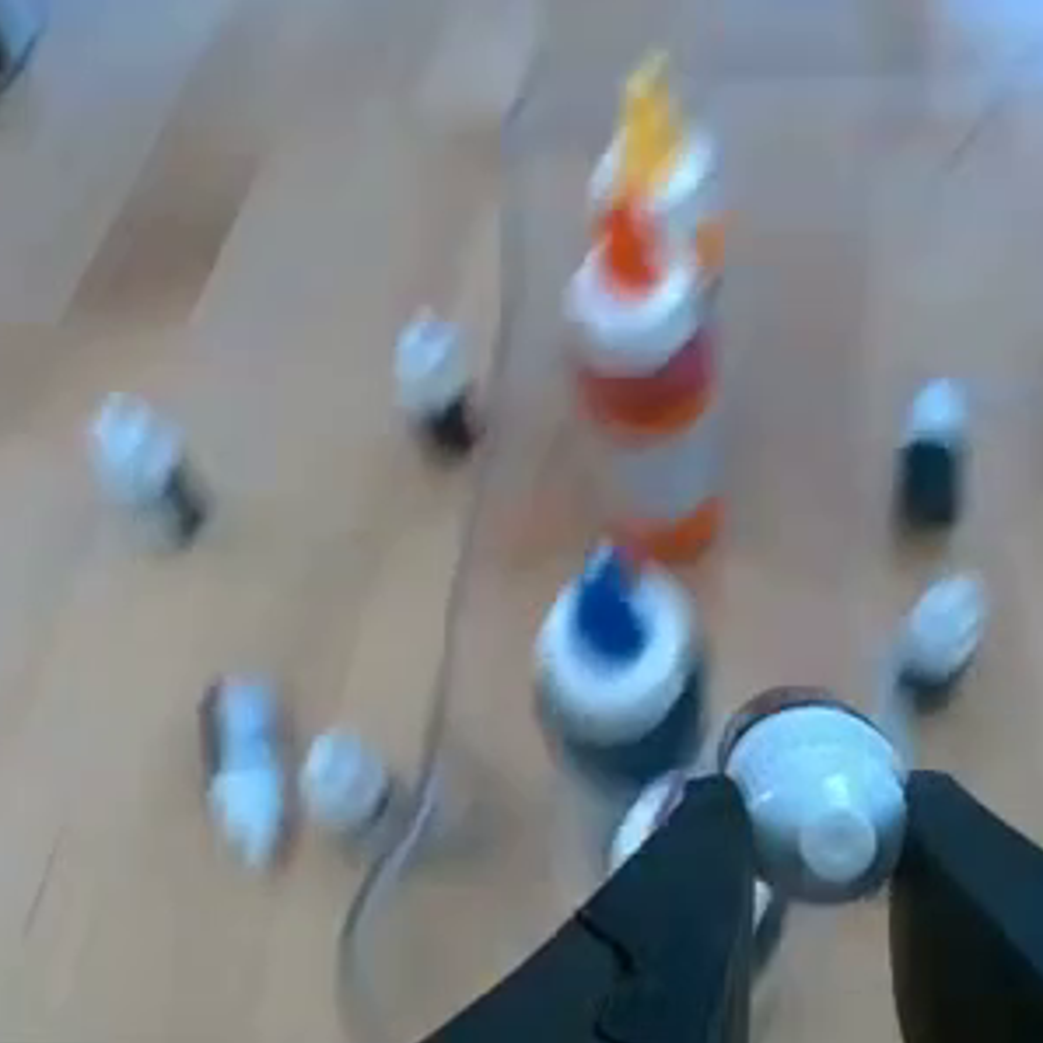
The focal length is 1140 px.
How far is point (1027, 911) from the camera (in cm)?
7.5
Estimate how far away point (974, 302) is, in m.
0.39
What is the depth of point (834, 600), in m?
0.33
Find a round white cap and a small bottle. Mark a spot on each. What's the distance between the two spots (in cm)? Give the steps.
Round white cap: at (344, 775), depth: about 26.9 cm
Small bottle: at (145, 470), depth: about 32.7 cm
Offset across the image: about 11.0 cm
Depth offset = 32.7 - 26.9 = 5.8 cm
Straight-line distance = sqrt(offset across the image^2 + depth offset^2) = sqrt(11.0^2 + 5.8^2) = 12.4 cm
